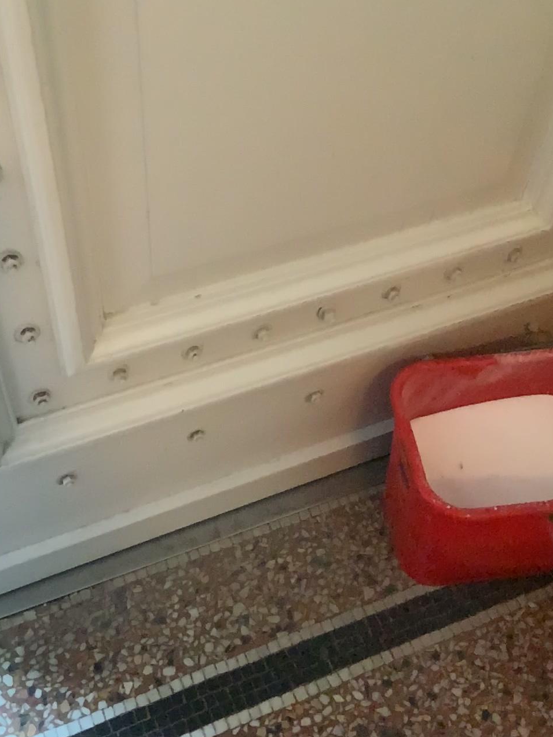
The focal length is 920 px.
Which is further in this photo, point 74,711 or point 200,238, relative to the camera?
point 74,711

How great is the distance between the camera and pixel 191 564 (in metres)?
1.32

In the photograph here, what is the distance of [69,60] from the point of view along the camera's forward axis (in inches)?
28.9

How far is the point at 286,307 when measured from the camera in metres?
1.08

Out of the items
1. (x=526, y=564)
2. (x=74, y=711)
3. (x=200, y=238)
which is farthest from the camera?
(x=526, y=564)

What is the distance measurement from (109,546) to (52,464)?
0.75ft

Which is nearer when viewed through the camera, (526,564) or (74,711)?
(74,711)

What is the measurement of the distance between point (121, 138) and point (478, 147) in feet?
1.38

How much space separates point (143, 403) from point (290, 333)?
20 cm

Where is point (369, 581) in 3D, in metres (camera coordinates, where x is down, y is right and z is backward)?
(0.30, 0.13, -1.32)

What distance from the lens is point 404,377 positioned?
124 centimetres

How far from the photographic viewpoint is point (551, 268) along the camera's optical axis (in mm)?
1249

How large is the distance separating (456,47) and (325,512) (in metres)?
0.73

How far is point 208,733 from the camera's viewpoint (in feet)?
3.89

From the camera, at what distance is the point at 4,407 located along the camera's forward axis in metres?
0.99

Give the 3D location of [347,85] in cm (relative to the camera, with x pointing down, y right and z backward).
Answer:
(-27, 7, -87)

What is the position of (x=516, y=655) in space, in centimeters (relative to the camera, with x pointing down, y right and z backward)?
(39, 33, -127)

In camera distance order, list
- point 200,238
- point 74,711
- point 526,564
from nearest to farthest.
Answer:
point 200,238 < point 74,711 < point 526,564

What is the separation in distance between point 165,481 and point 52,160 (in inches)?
23.4

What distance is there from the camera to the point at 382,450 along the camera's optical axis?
1424 mm

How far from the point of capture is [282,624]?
4.19 ft

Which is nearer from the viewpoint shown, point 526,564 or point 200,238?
point 200,238

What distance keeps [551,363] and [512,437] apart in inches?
4.5
